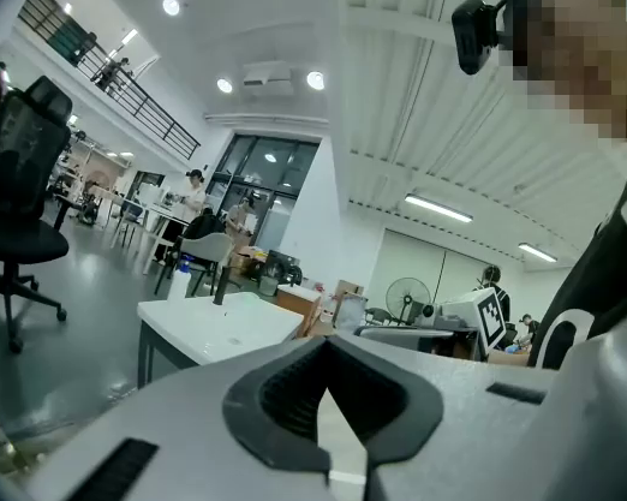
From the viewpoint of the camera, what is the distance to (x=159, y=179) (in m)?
5.387

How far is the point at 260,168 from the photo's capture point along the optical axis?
5.426 meters

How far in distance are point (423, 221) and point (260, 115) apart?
5755 millimetres

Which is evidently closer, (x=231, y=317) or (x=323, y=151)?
(x=231, y=317)

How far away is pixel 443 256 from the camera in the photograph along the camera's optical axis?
394.5 cm

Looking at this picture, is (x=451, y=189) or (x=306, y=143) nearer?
(x=451, y=189)

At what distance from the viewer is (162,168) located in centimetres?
503.2

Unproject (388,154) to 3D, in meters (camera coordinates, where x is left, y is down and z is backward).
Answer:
(-1.066, -1.378, -2.289)

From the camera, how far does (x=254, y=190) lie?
5329mm

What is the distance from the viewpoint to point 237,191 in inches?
212.74

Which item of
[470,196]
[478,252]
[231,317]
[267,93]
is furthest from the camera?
[267,93]

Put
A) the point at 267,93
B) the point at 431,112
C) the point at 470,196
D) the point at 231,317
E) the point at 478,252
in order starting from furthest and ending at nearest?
1. the point at 267,93
2. the point at 478,252
3. the point at 470,196
4. the point at 431,112
5. the point at 231,317

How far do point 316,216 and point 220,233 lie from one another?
325.7cm

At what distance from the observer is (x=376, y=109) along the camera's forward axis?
5.319ft

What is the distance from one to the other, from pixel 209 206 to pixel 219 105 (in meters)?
3.835

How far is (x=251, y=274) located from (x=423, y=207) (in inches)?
160.86

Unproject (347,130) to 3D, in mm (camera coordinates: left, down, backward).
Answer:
(-408, -1471, -1948)

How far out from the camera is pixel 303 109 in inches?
185.72

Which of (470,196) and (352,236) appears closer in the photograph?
(470,196)

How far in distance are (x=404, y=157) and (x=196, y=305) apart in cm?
278.8

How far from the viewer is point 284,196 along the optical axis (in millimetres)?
5172

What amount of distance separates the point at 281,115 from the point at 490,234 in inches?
254.02

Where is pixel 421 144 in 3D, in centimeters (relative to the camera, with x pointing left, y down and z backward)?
(-132.3, -131.1, -184.1)
